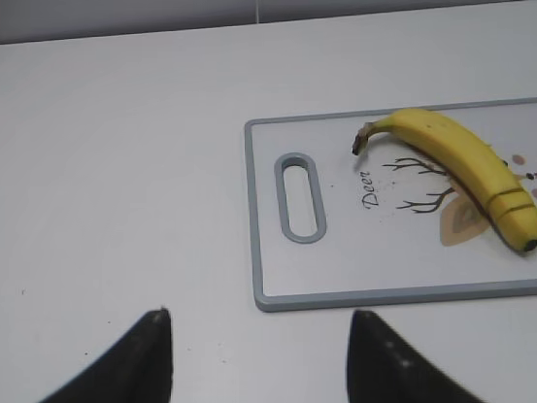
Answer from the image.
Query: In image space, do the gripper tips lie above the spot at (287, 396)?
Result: Yes.
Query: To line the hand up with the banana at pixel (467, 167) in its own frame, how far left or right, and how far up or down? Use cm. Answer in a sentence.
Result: To center the banana at pixel (467, 167) on the tool axis, the gripper moves 18.4 centimeters right and 3.2 centimeters down.
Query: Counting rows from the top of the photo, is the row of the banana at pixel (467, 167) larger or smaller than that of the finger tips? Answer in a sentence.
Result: The row number is smaller for the banana at pixel (467, 167).
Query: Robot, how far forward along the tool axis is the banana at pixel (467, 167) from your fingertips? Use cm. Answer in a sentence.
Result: The gripper's remaining advance to be level with the banana at pixel (467, 167) is 30.4 centimeters.
